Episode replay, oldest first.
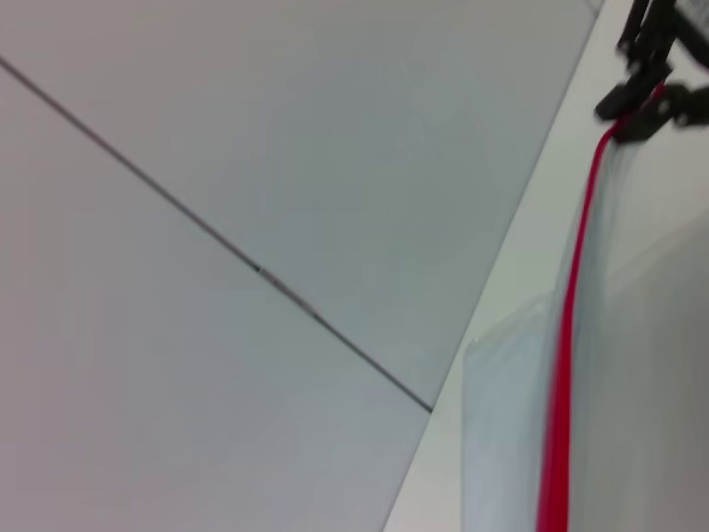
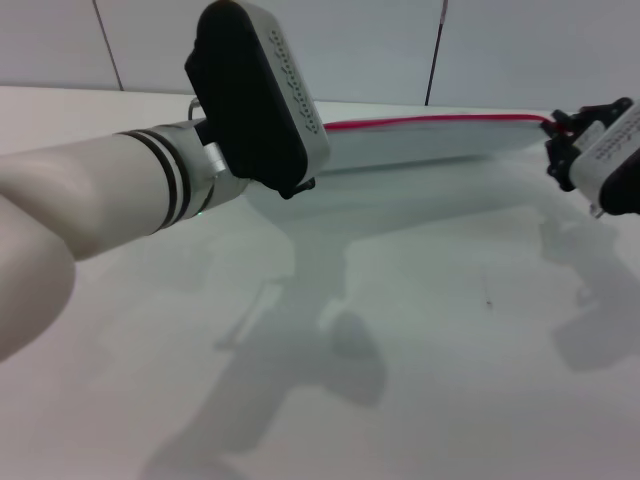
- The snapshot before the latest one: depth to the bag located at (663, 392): 15.2 inches
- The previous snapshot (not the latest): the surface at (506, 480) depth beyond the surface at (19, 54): 3.6 inches
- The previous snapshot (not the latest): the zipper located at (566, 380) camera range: 17.2 inches
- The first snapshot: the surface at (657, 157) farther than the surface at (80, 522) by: 6.2 inches
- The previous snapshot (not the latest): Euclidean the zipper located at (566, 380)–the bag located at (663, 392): 2.5 inches
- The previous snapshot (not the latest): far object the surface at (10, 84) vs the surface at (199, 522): the surface at (199, 522)
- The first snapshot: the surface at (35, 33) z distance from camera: 13.4 inches
